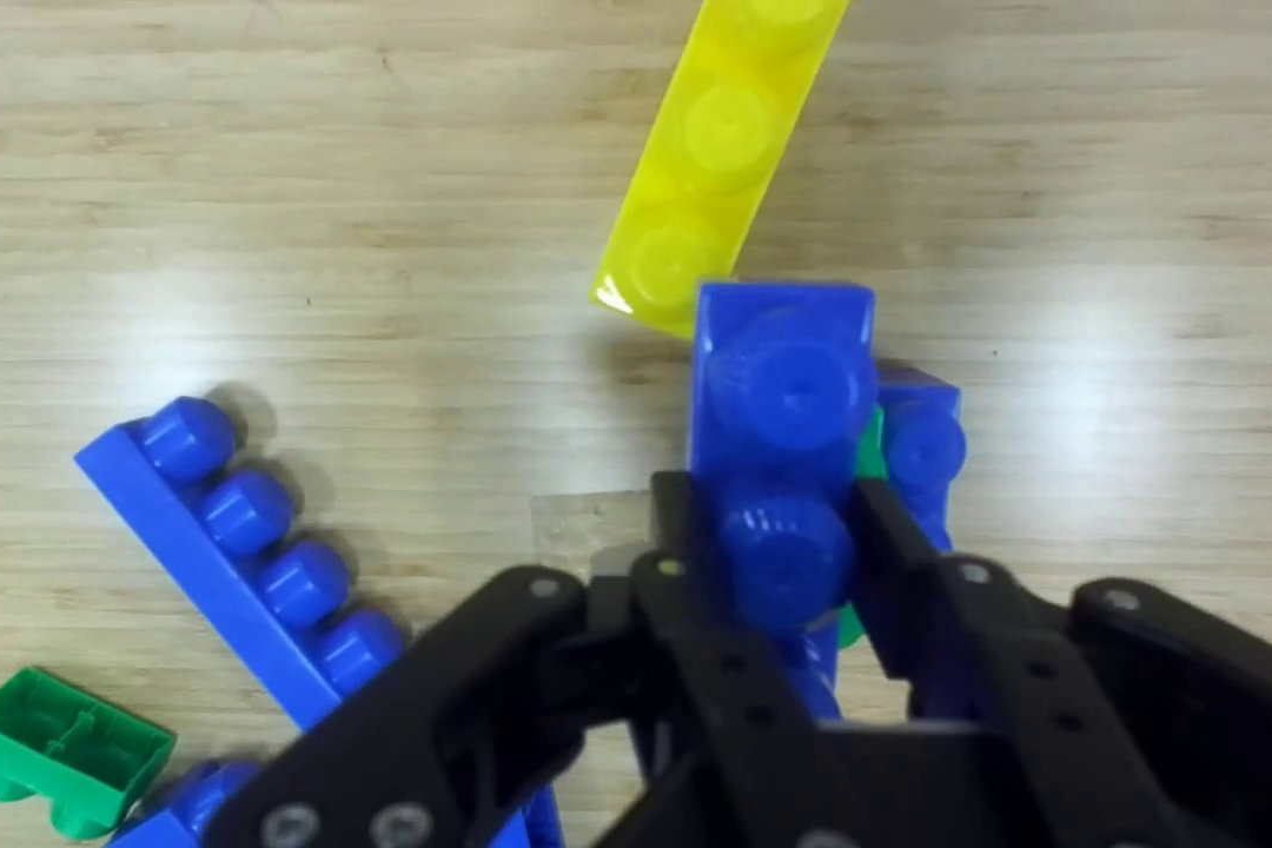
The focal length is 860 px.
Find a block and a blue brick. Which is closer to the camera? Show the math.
Block: at (759, 39), depth ≈ 18.8 cm
Blue brick: at (784, 372), depth ≈ 14.2 cm
Compare the depths: 14.2 < 18.8
Closer: blue brick
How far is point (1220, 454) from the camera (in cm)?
29.4
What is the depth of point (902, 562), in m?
0.136
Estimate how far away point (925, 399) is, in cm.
24.6
